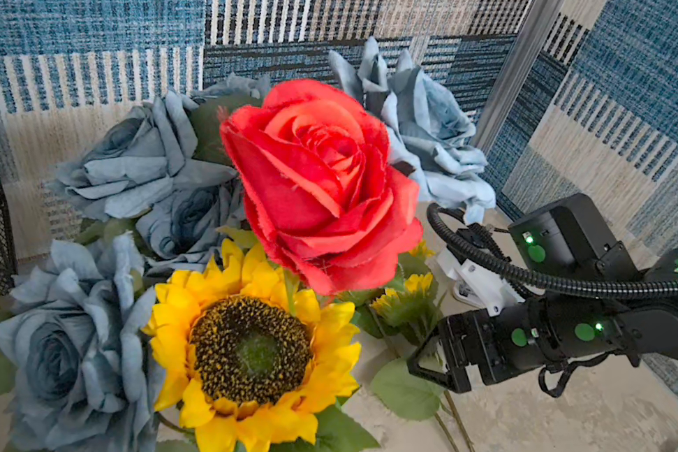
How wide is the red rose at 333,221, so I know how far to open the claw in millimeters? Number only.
54
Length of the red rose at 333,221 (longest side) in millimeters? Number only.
79
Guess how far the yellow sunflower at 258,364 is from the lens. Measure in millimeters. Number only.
199
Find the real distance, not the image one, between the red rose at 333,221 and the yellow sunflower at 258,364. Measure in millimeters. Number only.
74
